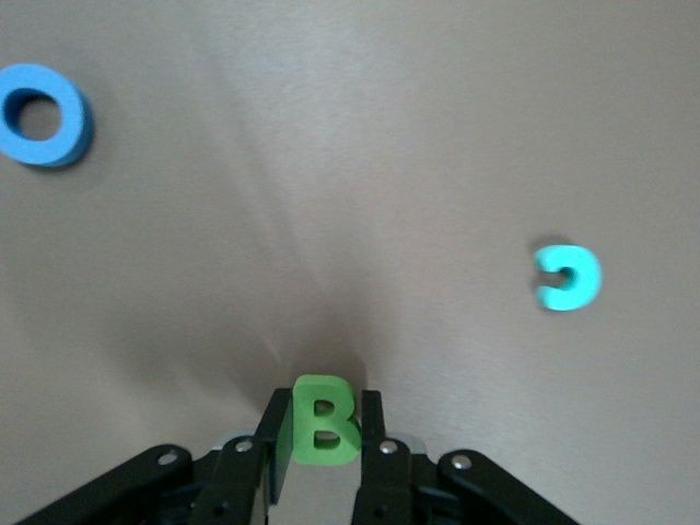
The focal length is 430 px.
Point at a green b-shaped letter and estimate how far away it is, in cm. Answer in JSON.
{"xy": [324, 401], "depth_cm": 15.4}
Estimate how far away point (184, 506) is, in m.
0.106
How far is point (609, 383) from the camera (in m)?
0.172
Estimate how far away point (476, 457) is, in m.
0.111
